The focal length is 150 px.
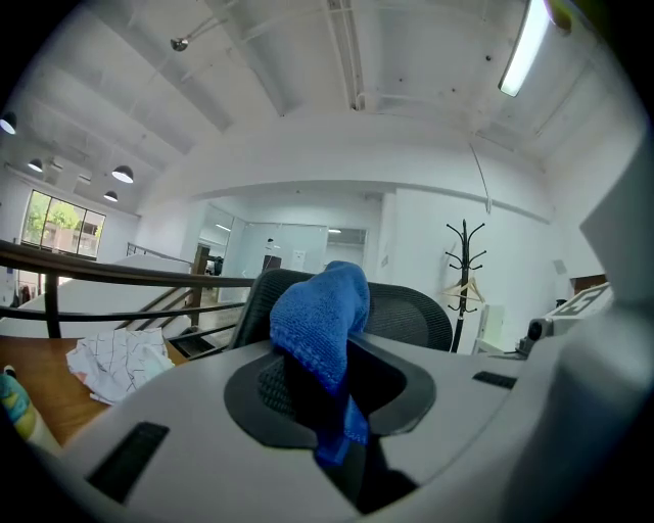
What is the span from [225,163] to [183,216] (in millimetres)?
1461

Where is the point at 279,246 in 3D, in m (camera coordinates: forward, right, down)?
(3.775, -1.133, -0.320)

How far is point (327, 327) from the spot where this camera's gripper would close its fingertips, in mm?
38

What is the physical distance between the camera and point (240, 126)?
2137 mm

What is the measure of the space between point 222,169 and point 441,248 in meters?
3.137

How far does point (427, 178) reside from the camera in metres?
1.264

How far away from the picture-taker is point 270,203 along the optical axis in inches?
146.79

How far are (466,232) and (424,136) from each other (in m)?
1.276

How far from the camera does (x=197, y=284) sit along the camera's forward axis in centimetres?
77.5

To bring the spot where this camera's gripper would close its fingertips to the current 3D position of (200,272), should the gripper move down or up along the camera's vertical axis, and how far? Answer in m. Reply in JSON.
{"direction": "down", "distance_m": 0.145}

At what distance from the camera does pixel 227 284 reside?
40.50 inches

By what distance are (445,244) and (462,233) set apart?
0.184 metres

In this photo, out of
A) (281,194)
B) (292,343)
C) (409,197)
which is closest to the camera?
(292,343)

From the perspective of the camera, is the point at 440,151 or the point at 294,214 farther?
the point at 294,214

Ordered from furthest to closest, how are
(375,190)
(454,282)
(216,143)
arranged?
(216,143) → (375,190) → (454,282)

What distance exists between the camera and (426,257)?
122.2 cm

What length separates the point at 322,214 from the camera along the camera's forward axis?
3.502 metres

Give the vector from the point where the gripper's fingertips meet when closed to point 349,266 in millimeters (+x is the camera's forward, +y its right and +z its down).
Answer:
(6, 11, -48)

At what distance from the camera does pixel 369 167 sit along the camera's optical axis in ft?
4.667

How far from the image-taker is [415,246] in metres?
1.262

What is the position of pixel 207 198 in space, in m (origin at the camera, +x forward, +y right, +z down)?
(2.274, -2.084, -1.088)

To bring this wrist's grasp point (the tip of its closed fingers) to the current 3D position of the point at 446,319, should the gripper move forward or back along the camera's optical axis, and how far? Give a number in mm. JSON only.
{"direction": "forward", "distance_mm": 106}

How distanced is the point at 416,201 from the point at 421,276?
0.713 m

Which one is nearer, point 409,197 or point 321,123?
point 409,197

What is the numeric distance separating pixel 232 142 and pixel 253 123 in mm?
512

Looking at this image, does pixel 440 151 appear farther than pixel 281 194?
No

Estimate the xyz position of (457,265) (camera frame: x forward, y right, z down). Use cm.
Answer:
(113.9, 119.0, 5.1)
